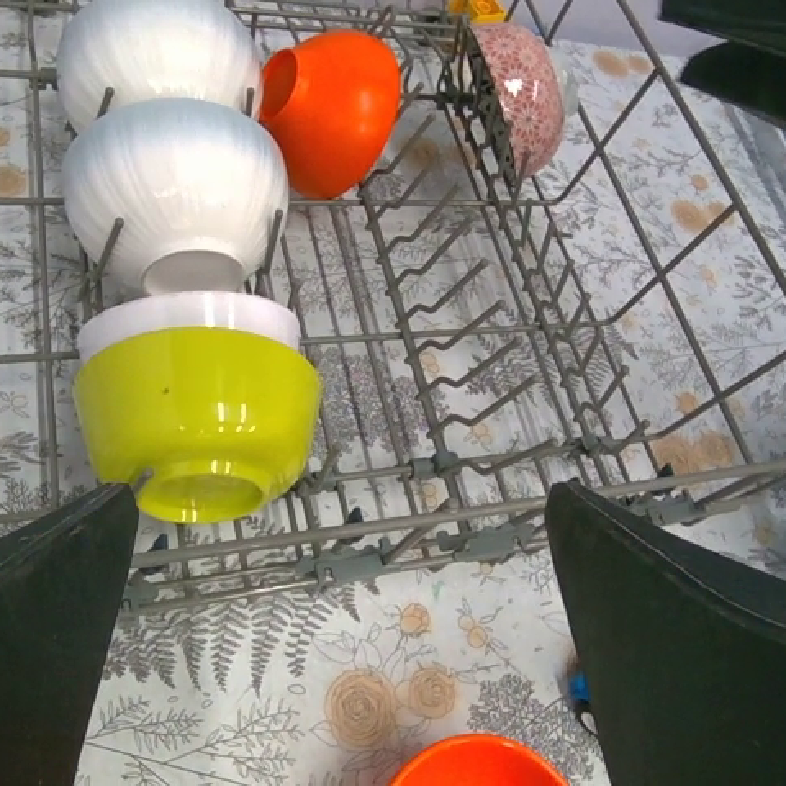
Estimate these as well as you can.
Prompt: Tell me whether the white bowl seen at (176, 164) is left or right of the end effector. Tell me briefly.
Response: Left, no doubt.

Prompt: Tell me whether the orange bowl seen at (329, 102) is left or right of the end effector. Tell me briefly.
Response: Left, no doubt.

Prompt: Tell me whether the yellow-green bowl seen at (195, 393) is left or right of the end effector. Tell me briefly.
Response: Left, no doubt.

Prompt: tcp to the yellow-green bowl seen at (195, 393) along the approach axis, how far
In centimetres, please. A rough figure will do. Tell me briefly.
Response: Around 10 cm to go.

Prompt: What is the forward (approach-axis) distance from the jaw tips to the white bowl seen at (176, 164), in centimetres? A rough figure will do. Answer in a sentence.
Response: It's 21 cm.

